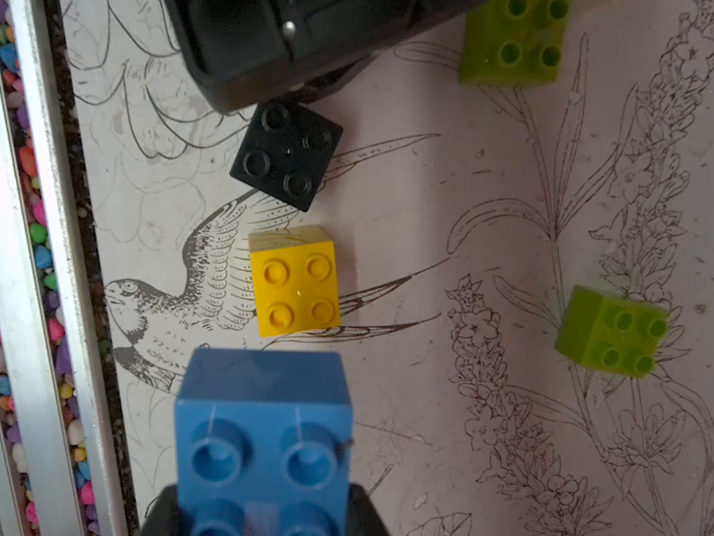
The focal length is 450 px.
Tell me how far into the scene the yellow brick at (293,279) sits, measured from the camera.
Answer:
around 6.7 inches
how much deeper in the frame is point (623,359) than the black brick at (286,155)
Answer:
around 2.9 inches
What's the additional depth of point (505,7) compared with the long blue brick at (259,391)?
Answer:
around 4.0 inches
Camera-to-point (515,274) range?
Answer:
around 9.3 inches
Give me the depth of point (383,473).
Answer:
around 9.6 inches
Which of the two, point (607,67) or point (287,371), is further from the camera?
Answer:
point (607,67)
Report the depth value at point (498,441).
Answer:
around 10.1 inches
